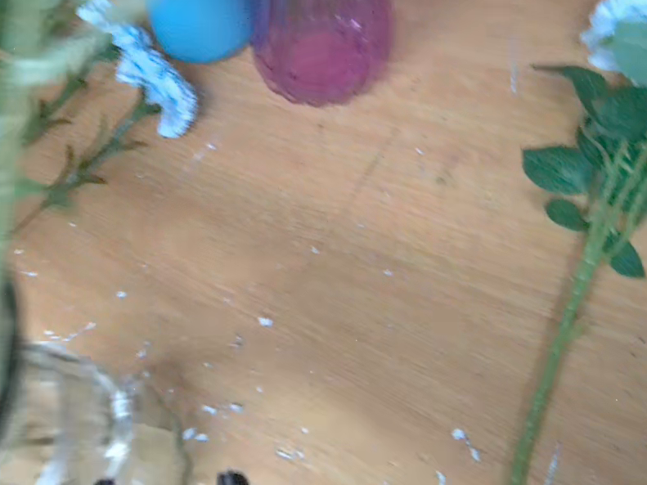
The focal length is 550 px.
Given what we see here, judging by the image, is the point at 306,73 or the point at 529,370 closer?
the point at 529,370

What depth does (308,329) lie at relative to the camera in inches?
14.25

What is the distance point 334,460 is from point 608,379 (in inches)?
5.78

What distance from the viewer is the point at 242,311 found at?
367 mm

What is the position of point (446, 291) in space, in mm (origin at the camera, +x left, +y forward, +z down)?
(-66, 374, 26)

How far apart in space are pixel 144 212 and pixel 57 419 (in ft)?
0.77

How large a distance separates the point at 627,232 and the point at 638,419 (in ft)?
0.33

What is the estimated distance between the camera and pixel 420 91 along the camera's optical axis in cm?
44.2

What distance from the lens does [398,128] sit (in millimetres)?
428

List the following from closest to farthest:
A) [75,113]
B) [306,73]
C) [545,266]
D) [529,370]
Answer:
[529,370], [545,266], [306,73], [75,113]

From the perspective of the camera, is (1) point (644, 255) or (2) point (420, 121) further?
(2) point (420, 121)

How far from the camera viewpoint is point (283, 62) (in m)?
0.41

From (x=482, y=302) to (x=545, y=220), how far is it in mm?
66

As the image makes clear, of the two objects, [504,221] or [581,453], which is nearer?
[581,453]

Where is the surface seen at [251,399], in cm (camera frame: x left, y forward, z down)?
(4.6, 34.3, 8.8)

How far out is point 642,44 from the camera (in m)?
0.40

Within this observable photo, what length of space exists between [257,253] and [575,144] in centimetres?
21.4

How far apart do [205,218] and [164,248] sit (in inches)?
1.43

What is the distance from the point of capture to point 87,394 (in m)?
0.21

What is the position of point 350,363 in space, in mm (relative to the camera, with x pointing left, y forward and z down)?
(-11, 353, 66)

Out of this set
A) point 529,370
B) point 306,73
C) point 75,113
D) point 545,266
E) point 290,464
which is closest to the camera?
point 290,464

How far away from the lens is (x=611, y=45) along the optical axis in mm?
413

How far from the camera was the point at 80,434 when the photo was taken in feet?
0.65
